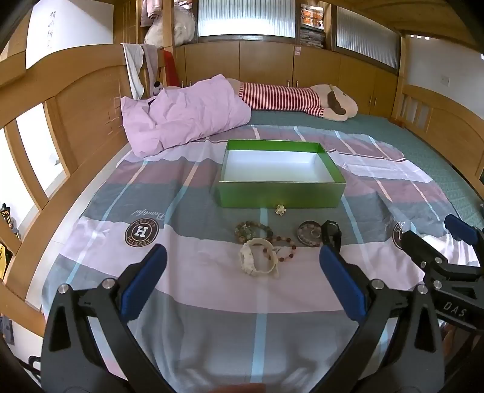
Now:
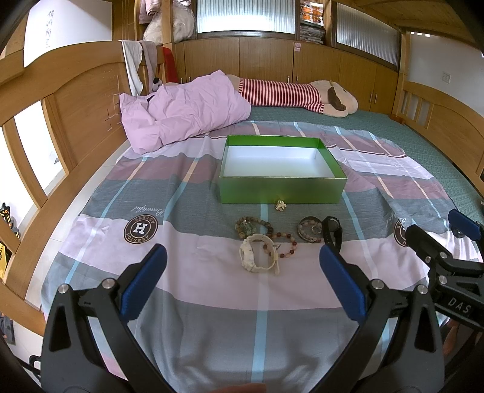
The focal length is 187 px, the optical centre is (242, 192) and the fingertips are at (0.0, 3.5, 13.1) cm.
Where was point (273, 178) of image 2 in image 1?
[272, 183]
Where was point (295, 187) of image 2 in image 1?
[295, 192]
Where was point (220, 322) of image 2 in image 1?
[220, 324]
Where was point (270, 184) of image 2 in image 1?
[270, 189]
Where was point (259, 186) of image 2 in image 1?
[259, 190]
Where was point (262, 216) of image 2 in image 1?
[261, 220]
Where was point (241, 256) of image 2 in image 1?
[241, 259]
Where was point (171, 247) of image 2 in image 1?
[171, 250]
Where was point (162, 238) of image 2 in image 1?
[163, 241]
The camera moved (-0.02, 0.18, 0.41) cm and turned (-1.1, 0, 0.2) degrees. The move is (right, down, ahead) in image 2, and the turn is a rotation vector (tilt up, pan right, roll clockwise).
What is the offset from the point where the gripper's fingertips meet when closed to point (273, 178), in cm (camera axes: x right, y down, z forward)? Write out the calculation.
Same point in image 1: (272, 183)
Lens distortion: small
Without the rotation = (272, 183) rotated by (1.1, 0, -0.2) degrees = (272, 179)
Parallax in x = 272 - 273 = -1 px, too small to triangulate
Depth by eye: about 35.4 cm
Right of the camera = (x - centre x) * depth / focal length = (273 - 242) * 35.4 / 187 = 5.9 cm
Down from the camera = (y - centre y) * depth / focal length = (178 - 192) * 35.4 / 187 = -2.7 cm
From the fingertips = (right, down, depth) - fingertips = (5.9, -2.7, 35.4) - (0.0, 3.5, 13.1) = (5.9, -6.2, 22.3) cm
Is that point where the fingertips would close? no
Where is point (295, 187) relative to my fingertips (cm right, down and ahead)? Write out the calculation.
Same point in image 1: (295, 192)
Lens distortion: small
Without the rotation = (295, 192) rotated by (1.1, 0, -0.2) degrees = (295, 188)
Parallax in y = 188 - 187 = 1 px, too small to triangulate
Depth by eye: about 36.9 cm
Right of the camera: about 10.9 cm
Down from the camera: about -0.9 cm
From the fingertips = (right, down, depth) - fingertips = (10.9, -0.9, 36.9) - (0.0, 3.5, 13.1) = (10.9, -4.4, 23.8) cm
Is that point where the fingertips would close? no
